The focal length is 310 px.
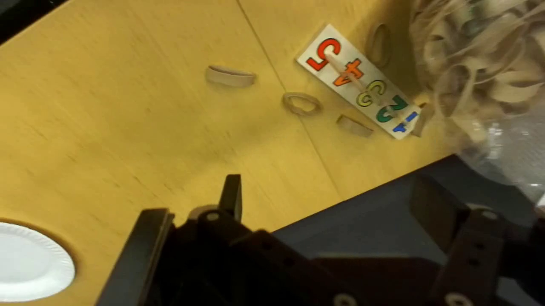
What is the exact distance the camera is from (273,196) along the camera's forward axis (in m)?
0.511

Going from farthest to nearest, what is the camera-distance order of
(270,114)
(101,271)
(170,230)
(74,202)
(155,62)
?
(101,271), (74,202), (270,114), (155,62), (170,230)

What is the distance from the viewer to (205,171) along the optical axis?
457mm

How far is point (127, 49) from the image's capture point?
0.333 m

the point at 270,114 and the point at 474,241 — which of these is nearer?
the point at 474,241

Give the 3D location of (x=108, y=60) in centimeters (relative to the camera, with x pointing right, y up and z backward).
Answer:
(-17.6, 10.0, -33.7)

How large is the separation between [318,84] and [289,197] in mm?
205

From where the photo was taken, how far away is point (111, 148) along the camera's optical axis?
0.407m

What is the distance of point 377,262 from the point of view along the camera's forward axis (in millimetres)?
96

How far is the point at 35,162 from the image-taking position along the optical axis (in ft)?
1.317

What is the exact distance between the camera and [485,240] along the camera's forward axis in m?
0.098

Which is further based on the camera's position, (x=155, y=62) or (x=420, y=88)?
(x=420, y=88)

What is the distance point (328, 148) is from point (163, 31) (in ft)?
0.880

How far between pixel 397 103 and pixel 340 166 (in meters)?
0.127

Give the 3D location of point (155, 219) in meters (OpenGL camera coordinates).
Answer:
(-0.041, -0.024, -0.111)

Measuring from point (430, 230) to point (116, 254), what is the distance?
542mm

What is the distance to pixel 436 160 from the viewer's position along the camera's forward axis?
52.2 cm

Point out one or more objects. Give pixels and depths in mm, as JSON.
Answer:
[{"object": "white number board", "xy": [362, 85], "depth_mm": 401}]
